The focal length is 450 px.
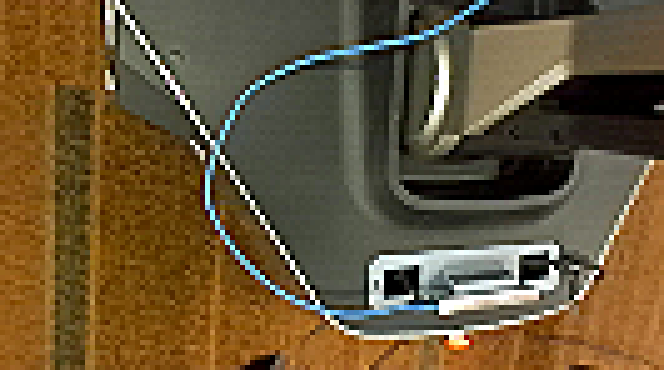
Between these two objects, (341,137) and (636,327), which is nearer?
(341,137)

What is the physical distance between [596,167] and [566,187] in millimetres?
84

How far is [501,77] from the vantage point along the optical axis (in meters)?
0.298

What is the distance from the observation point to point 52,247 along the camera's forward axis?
0.660 metres

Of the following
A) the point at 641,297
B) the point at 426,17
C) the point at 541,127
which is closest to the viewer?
the point at 541,127

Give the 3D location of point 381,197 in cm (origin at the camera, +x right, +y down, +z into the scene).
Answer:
(4.8, 1.2, 43.3)

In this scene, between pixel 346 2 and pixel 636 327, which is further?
pixel 636 327

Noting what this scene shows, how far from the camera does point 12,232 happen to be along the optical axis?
25.30 inches

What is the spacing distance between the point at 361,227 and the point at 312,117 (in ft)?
0.380

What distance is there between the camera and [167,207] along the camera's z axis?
2.257ft

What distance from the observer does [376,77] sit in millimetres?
404

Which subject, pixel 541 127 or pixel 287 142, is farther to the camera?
pixel 287 142

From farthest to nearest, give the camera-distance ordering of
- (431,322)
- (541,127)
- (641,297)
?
(641,297), (431,322), (541,127)

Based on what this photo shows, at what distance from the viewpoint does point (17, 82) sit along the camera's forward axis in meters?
0.602

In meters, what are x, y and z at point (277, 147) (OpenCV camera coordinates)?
(-0.050, -0.034, 0.412)

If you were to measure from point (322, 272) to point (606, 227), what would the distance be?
0.341 meters

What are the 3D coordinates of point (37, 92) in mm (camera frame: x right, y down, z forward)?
(-391, -123, 611)

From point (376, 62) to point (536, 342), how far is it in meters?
0.836

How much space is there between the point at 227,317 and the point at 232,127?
1.467 ft

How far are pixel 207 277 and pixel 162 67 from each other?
0.433 m

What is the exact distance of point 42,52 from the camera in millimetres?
603

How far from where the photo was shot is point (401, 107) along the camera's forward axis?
0.393 metres

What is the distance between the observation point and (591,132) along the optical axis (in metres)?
0.257
